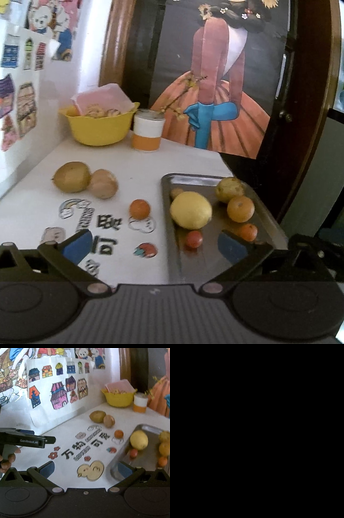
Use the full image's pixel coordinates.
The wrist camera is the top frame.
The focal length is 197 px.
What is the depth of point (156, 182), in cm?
41.0
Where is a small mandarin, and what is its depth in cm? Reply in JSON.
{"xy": [247, 232], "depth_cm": 27.3}
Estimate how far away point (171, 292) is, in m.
0.058
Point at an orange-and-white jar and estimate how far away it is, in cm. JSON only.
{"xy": [147, 131], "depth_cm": 50.4}
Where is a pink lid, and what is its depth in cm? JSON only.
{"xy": [103, 98], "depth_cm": 49.1}
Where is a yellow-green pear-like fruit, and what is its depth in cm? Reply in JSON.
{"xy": [228, 189], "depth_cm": 34.0}
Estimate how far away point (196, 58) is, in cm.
70.4
